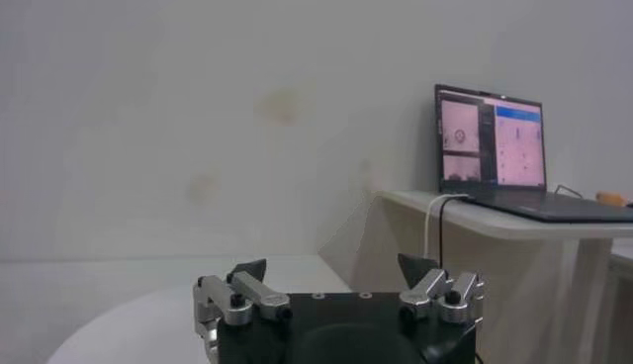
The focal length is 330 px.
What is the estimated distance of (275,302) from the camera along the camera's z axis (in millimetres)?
151

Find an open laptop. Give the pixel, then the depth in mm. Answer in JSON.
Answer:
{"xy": [493, 148], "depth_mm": 817}

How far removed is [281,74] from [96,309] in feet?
1.73

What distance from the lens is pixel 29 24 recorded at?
0.55m

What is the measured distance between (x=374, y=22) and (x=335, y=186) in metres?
0.39

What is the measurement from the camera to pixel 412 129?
2.659 feet

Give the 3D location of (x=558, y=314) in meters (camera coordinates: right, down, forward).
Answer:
(0.777, 0.409, 1.046)

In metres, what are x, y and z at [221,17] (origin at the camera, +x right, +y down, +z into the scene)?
(-0.194, -0.337, 0.639)

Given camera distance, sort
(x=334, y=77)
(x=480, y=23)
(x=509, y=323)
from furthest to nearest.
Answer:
(x=509, y=323) → (x=480, y=23) → (x=334, y=77)

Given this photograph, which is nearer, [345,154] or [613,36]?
[345,154]

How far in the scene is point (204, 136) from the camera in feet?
2.14

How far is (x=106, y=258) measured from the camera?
2.002 feet

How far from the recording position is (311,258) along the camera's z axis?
2.359 ft

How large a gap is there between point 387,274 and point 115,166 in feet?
2.14

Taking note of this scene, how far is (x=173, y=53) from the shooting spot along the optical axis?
0.62 meters

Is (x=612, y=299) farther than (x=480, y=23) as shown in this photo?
Yes

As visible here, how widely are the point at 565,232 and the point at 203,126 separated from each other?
64.9 centimetres

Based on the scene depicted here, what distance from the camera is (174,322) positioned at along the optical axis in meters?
0.42
